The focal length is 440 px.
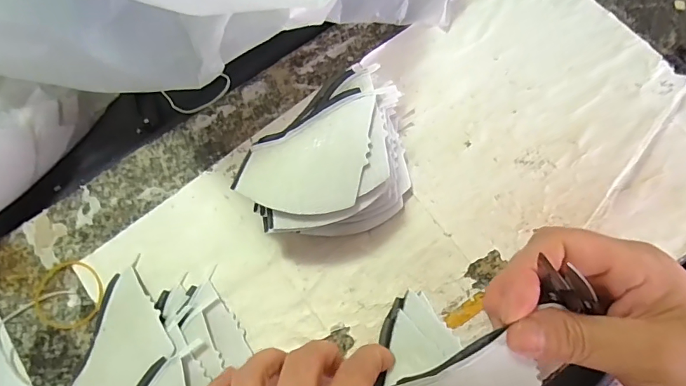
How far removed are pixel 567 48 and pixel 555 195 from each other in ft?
0.41

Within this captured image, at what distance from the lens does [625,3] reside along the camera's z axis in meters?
0.36

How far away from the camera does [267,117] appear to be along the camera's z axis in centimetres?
34.1

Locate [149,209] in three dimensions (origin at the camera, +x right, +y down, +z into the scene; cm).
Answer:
(-14.0, 1.2, 32.1)

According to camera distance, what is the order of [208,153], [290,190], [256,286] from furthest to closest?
[208,153]
[256,286]
[290,190]

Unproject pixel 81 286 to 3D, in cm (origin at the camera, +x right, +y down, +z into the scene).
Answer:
(-17.9, 6.4, 30.3)

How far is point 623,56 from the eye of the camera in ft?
1.13

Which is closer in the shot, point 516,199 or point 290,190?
point 290,190

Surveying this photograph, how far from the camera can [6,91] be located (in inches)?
12.16

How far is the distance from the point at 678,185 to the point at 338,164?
0.804 ft

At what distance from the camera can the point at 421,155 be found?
1.070 ft

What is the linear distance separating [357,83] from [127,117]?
8.57 inches

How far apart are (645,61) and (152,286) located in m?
0.40

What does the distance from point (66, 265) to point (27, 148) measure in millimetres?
88

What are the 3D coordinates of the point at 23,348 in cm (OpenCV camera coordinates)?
(-20.9, 10.2, 29.1)

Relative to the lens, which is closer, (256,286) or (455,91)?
(256,286)

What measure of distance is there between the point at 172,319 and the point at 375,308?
13.1 cm

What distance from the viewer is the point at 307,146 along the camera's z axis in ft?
0.85

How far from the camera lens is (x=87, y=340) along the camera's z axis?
29.2 centimetres

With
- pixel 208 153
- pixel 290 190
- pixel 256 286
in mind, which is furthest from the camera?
pixel 208 153

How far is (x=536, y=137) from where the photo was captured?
32.8 cm

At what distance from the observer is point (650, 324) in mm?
191

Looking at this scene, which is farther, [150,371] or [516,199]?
[516,199]
